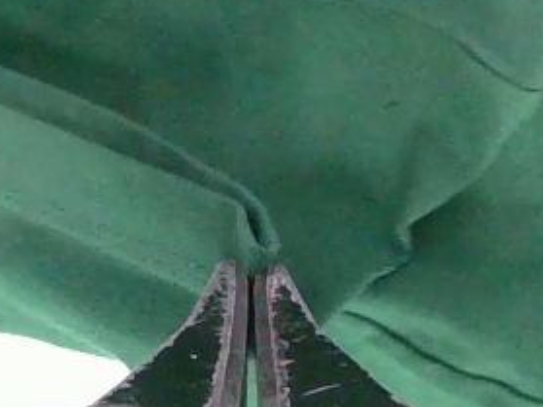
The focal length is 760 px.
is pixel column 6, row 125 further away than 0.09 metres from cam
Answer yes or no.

Yes

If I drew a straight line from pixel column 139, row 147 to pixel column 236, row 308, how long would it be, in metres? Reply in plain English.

The segment joining pixel column 139, row 147 and pixel column 236, row 308 has a length of 0.076 metres.

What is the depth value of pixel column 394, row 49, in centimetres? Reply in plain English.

From where the picture was taken, pixel column 394, row 49 is about 18.0 centimetres away.

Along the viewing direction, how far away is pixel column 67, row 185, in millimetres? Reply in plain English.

Pixel column 67, row 185 sits 186 millimetres from the camera.

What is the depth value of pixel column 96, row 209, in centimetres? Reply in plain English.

Pixel column 96, row 209 lies at roughly 18.4 centimetres from the camera.

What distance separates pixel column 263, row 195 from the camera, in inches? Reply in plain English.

From where the picture was taken, pixel column 263, row 195 is about 7.8 inches away.

